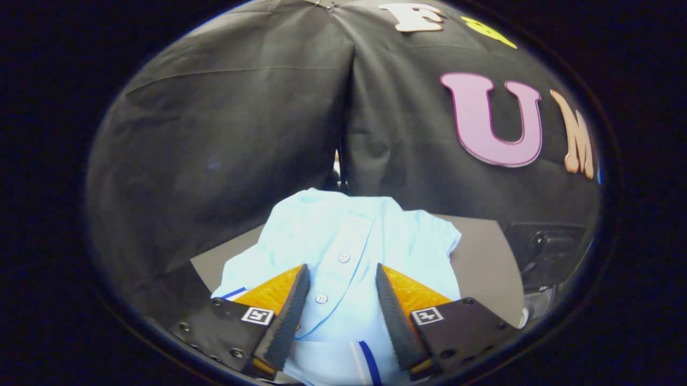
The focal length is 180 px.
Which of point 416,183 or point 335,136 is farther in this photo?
point 416,183

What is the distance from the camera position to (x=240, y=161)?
0.833 feet

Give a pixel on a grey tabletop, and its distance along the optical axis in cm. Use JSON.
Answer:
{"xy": [483, 257], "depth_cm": 15.7}

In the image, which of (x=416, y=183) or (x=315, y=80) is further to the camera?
(x=416, y=183)

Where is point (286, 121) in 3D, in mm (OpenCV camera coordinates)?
(-116, -172, 290)

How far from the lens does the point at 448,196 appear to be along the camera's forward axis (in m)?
0.433

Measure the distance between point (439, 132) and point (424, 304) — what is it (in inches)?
17.45

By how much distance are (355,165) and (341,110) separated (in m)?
0.183

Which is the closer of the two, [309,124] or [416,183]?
[309,124]

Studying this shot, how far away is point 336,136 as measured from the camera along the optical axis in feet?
1.319

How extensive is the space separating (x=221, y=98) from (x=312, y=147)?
8.96 inches

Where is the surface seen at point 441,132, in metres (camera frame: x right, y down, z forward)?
(0.240, -0.198, 0.370)

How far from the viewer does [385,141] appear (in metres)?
0.428

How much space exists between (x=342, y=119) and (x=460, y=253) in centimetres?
41.5

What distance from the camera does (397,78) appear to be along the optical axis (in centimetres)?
33.1

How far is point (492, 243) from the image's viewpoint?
6.90 inches

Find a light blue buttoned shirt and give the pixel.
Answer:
[343, 252]

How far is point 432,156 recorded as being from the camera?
410 mm

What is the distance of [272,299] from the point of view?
0.078 meters
